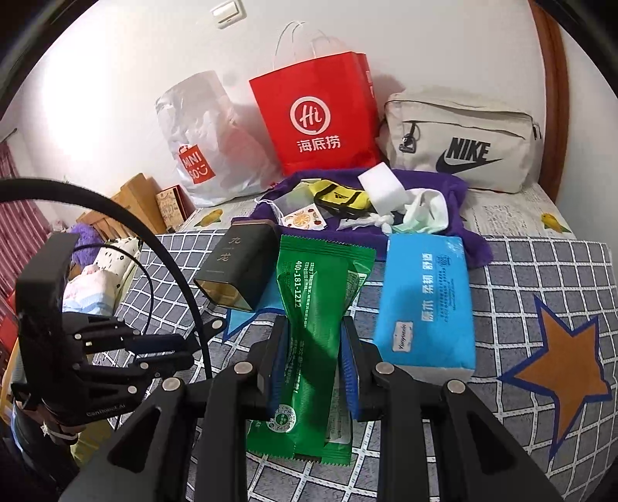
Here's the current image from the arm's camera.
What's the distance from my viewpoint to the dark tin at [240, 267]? ~28.0 cm
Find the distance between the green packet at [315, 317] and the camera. ~11.1 cm
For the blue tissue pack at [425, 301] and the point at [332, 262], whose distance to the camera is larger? the blue tissue pack at [425, 301]
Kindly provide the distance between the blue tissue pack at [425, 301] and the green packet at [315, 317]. ~12.0 cm
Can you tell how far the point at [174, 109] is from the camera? ~36.1 cm
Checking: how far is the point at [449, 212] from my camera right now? ~29.9 cm
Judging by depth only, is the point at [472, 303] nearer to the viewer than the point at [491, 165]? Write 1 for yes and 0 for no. 1
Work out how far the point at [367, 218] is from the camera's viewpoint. ~35.7 cm
